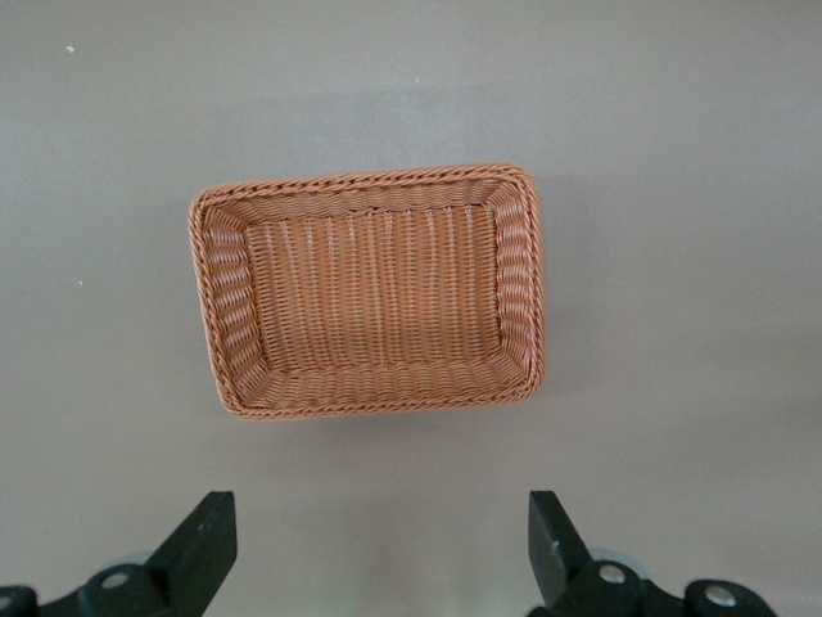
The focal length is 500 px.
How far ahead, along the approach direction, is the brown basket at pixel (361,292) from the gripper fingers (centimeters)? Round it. 39 centimeters
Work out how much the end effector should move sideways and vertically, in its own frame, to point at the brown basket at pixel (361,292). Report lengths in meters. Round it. left 0.05 meters, up 0.05 meters
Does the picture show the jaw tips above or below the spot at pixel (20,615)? above
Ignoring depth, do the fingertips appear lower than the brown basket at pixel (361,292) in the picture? yes
